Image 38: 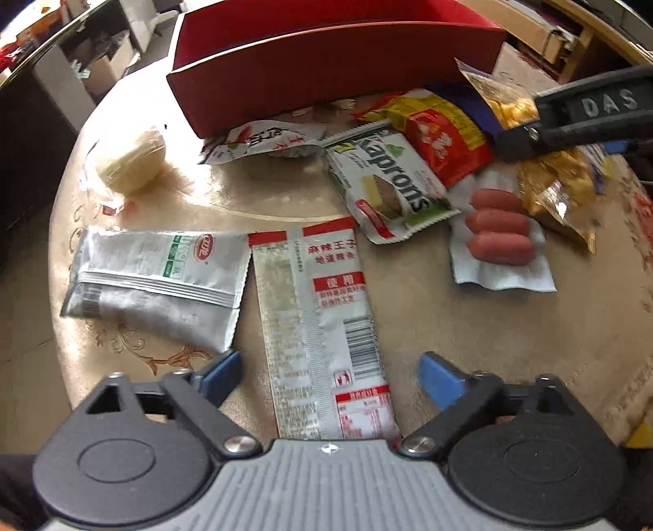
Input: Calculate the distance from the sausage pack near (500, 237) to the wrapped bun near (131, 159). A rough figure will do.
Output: 239 mm
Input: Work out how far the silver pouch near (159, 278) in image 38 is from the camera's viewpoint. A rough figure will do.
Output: 156 mm
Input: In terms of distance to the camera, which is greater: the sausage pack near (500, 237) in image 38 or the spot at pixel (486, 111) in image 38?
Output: the spot at pixel (486, 111) in image 38
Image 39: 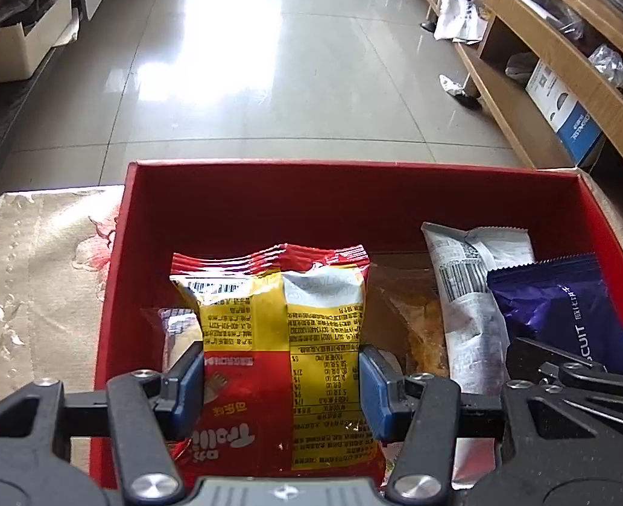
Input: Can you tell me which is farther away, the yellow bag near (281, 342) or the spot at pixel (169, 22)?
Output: the spot at pixel (169, 22)
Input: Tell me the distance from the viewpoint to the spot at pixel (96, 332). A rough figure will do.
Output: 224 mm
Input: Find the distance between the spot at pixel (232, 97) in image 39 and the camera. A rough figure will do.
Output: 828 mm
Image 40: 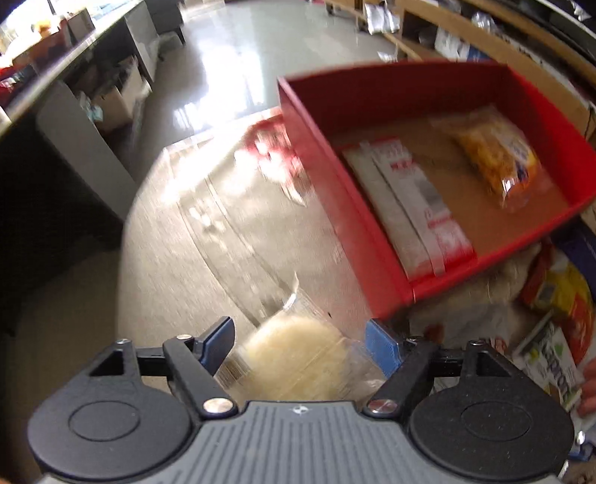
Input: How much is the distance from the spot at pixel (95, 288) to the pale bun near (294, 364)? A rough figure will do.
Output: 477 mm
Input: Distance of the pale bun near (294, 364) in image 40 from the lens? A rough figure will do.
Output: 109 mm
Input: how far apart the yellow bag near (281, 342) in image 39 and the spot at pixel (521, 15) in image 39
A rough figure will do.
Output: 756 mm
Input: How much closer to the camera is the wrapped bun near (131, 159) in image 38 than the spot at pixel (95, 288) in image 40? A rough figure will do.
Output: 251 mm
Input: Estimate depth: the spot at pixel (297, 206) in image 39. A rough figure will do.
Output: 243 mm
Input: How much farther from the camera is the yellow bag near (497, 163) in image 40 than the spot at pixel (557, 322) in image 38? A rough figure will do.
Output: 32 mm
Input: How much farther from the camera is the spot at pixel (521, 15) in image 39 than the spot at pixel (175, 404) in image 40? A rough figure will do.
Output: 576 mm
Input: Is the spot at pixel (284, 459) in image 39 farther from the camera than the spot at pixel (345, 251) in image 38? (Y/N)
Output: N
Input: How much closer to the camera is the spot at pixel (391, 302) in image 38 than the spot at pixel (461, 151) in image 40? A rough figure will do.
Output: 66 mm
